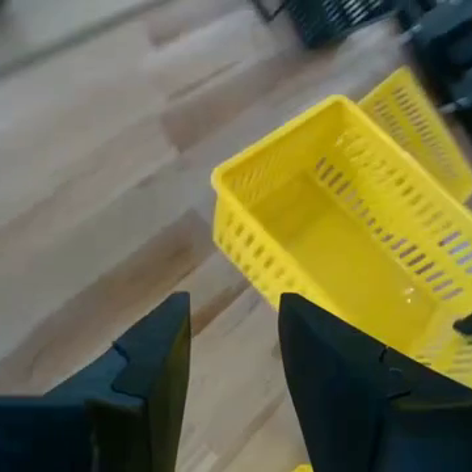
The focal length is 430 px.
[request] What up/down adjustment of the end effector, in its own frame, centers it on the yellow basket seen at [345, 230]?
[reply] 4.1 centimetres down.
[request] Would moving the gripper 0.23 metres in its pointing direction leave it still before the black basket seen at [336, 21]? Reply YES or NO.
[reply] YES
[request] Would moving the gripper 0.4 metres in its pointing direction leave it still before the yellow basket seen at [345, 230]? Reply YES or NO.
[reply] NO
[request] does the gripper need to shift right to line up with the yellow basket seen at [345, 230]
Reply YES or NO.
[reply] YES
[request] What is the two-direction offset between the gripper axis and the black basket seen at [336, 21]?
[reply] 13.0 centimetres to the right, 12.1 centimetres up.
